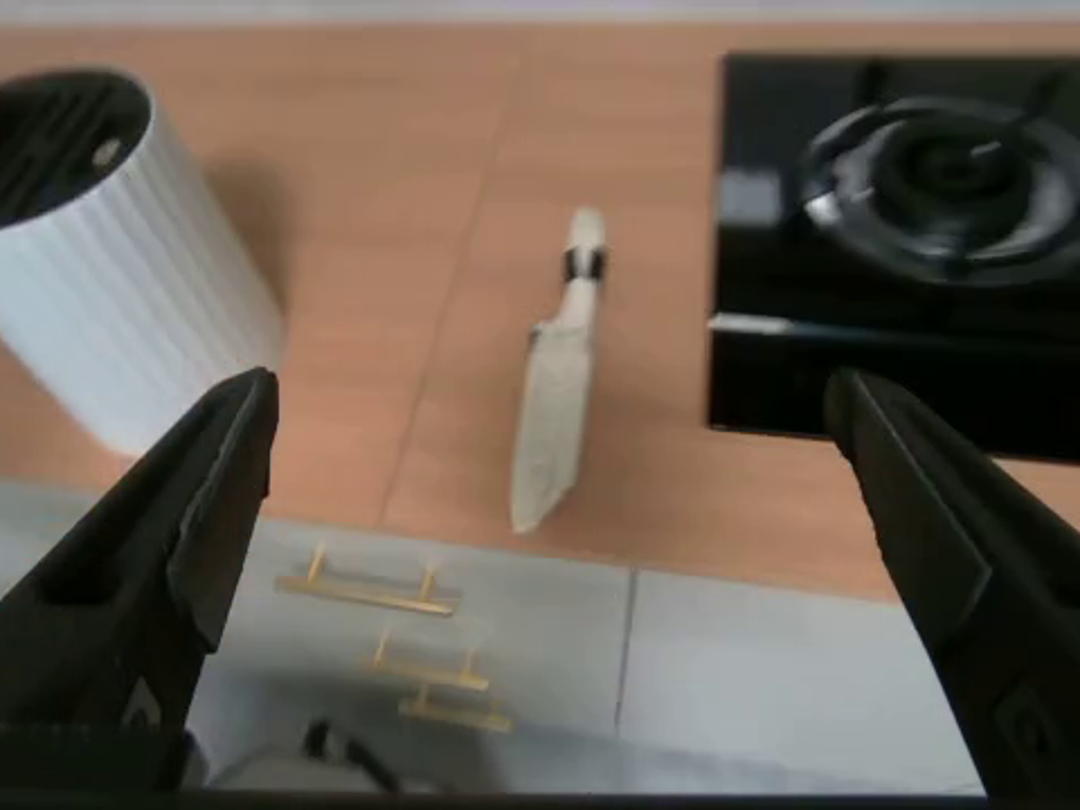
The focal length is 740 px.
Please check if the knife's width goes beyond 9 cm.
No
How far away from the viewer does the knife sit?
About 44.6 cm.
